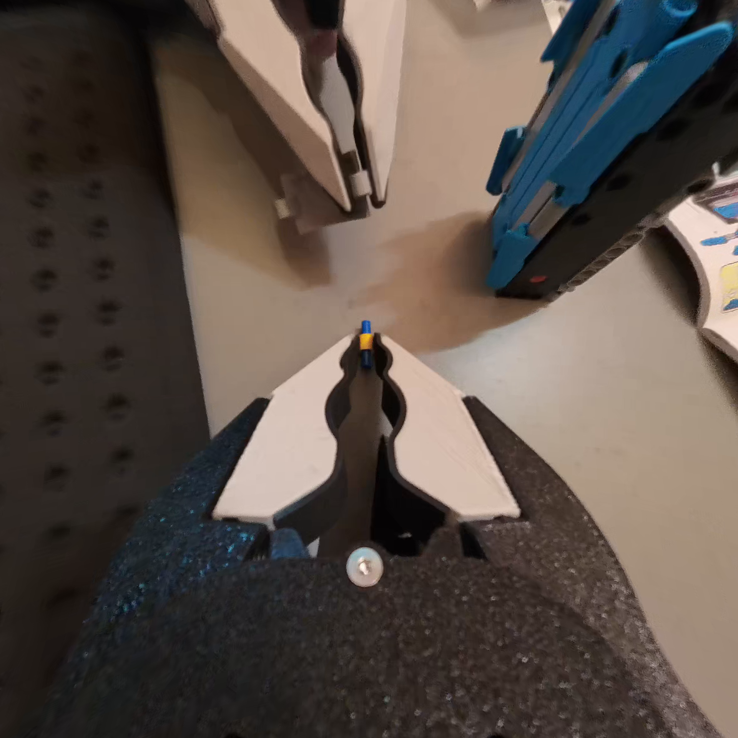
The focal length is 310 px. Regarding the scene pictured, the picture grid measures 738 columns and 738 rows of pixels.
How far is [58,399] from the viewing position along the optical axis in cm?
12.5

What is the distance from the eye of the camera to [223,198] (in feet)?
0.57

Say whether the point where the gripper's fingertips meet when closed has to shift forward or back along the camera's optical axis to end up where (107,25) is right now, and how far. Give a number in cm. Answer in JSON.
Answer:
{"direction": "forward", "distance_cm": 2.0}

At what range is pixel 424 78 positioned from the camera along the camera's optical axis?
201 millimetres

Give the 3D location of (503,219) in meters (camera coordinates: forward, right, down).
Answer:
(0.146, 0.064, -0.071)

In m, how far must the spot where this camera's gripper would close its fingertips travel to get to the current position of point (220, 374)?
0.07

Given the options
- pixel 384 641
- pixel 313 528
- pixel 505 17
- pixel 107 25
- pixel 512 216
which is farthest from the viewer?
pixel 505 17

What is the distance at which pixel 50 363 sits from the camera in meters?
0.13

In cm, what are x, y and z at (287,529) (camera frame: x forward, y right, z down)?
(6.0, -1.6, 3.1)

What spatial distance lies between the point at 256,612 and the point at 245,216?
0.594 feet

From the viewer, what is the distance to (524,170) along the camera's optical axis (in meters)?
0.13

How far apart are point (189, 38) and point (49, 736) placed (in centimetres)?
30.9

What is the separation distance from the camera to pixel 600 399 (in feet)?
0.51

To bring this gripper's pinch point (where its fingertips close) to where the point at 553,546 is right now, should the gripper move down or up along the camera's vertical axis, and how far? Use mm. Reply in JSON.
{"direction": "down", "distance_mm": 48}

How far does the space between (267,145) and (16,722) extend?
0.27m

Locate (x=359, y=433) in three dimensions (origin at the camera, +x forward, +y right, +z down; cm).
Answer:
(14.8, -0.4, 3.1)

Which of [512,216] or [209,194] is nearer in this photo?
[512,216]

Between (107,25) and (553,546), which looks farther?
(107,25)

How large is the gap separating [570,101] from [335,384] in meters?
0.12

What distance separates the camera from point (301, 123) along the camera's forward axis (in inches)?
4.21

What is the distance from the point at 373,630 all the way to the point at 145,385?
131 millimetres

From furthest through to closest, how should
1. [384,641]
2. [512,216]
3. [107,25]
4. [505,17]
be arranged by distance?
[505,17]
[107,25]
[512,216]
[384,641]

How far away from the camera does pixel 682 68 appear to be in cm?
6.6

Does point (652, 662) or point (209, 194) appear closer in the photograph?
point (652, 662)

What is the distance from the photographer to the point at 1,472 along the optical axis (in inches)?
4.63

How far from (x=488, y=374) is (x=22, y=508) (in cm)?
20.0

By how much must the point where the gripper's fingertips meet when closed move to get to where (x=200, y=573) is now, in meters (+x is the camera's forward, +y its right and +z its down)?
(-0.098, -0.029, 0.051)
